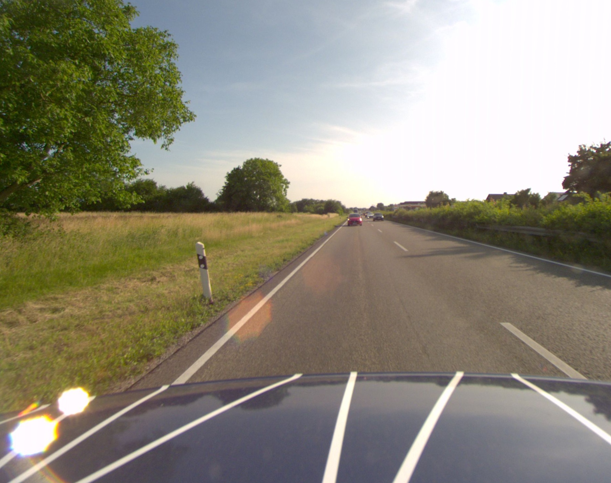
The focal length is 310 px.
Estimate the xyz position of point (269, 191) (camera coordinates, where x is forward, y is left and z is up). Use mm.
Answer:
(57692, 6016, 9115)

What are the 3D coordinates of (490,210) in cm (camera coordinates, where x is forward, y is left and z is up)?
(1673, -1082, 178)

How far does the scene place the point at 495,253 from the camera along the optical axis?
10.7 metres

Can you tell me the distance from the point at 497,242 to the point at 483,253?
102 inches

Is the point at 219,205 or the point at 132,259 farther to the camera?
the point at 219,205

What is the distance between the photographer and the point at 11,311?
22.2 ft

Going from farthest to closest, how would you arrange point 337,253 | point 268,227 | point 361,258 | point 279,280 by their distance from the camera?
point 268,227 > point 337,253 > point 361,258 > point 279,280

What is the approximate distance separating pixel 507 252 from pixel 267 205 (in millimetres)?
49743

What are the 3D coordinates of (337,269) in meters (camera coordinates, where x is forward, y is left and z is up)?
(9.29, -1.03, -0.81)

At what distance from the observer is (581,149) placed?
2951cm

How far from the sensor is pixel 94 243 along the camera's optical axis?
13872 millimetres

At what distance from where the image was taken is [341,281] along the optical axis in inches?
303

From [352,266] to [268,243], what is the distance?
33.8 ft

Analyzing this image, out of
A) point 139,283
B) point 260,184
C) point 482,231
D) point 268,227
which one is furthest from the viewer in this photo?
point 260,184

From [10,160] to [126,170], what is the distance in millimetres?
2931

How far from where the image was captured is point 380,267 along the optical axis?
30.1 ft

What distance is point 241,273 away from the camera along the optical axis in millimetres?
9510

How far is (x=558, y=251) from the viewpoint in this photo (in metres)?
9.05

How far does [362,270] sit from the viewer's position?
29.1ft

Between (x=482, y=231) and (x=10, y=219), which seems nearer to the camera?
(x=10, y=219)

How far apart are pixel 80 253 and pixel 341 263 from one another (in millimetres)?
8661

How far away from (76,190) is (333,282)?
1173 centimetres

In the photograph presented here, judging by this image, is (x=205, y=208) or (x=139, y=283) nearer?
(x=139, y=283)
